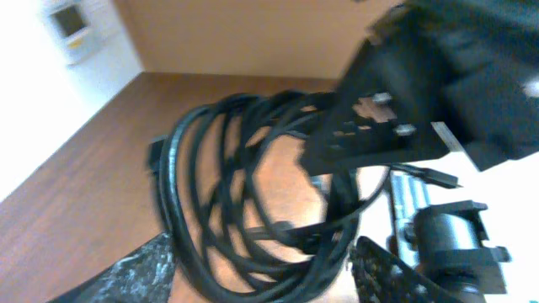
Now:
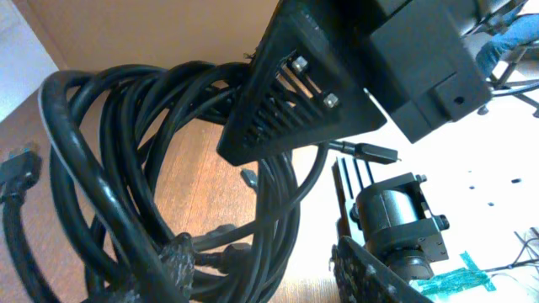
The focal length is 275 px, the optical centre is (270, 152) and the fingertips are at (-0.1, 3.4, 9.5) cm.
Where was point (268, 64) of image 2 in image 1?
[351, 96]
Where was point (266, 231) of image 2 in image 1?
[328, 234]
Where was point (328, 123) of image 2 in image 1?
[397, 148]
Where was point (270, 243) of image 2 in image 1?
[331, 245]
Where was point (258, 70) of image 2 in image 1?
[342, 100]
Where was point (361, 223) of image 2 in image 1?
[416, 244]
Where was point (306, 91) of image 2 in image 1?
[382, 120]
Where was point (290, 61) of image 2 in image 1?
[371, 95]
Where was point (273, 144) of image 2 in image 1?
[346, 161]
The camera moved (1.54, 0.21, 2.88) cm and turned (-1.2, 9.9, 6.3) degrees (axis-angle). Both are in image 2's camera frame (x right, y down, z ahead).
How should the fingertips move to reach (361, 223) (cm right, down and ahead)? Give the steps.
Match in image 1: (416, 244)
Lens distortion: small
Corrected for the turn = (416, 244) rotated by (1.2, -9.9, -6.3) degrees = (367, 218)
Disparity in x = 367 - 361 = 6 px, too small to triangulate
Estimated depth ≈ 27.6 cm
Right of the camera ≈ 9.3 cm
Down from the camera ≈ 7.2 cm
From the fingertips = (right, down, depth) - fingertips = (9.3, 7.2, 27.6) - (-0.1, 3.4, 9.5) = (9.4, 3.8, 18.1) cm
Between the fingers? no
